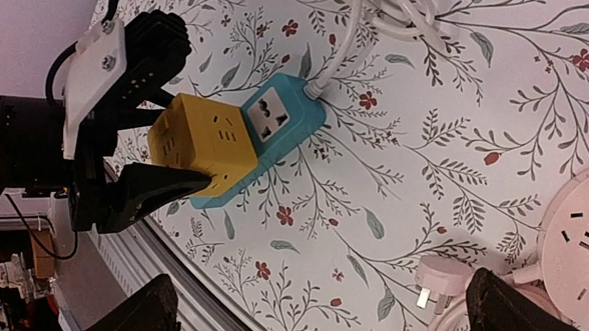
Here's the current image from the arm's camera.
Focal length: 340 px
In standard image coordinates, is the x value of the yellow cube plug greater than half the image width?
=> No.
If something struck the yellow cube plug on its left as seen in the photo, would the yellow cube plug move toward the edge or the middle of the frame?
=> The middle.
